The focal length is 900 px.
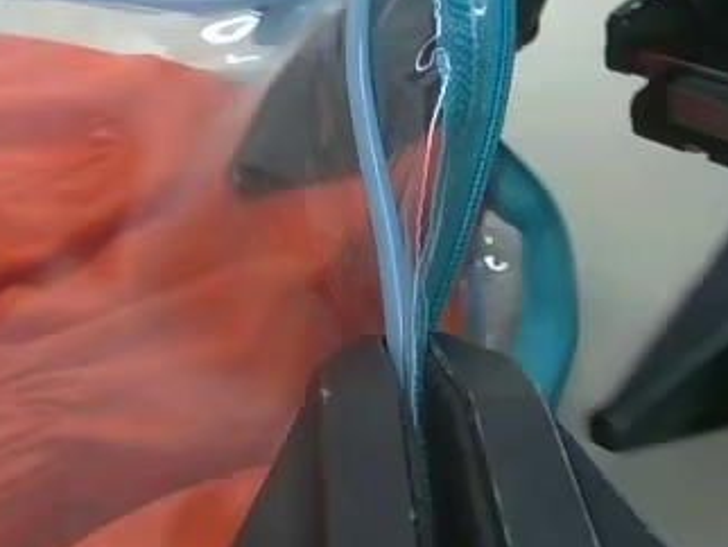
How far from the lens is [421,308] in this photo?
0.308 feet

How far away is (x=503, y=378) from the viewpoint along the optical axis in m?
0.079

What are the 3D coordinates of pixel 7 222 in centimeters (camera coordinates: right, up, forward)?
(-7.2, 1.0, 17.7)

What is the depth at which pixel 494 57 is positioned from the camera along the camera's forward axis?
11.0 centimetres

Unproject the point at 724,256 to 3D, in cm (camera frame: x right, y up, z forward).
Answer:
(4.1, 0.2, 10.5)

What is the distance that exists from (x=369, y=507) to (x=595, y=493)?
1.8 cm

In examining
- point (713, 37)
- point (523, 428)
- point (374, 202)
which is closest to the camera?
point (523, 428)

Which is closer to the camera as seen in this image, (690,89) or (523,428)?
(523,428)

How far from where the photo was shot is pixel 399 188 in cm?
10.3

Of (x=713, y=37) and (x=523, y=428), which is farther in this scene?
(x=713, y=37)

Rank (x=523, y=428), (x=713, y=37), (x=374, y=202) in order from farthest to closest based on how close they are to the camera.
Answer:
(x=713, y=37) > (x=374, y=202) > (x=523, y=428)

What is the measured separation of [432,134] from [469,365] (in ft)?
0.108

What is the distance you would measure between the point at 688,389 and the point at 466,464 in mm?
39

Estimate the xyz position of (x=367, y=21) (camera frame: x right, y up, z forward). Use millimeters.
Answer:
(0, 33, 118)

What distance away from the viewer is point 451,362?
3.25 inches

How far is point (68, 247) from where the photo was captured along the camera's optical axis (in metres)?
0.176

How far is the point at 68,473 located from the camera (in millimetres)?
129

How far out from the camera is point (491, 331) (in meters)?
0.172

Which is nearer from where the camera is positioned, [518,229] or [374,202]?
[374,202]

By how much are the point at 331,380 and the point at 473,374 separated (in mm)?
13

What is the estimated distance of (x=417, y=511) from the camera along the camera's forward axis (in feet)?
0.220
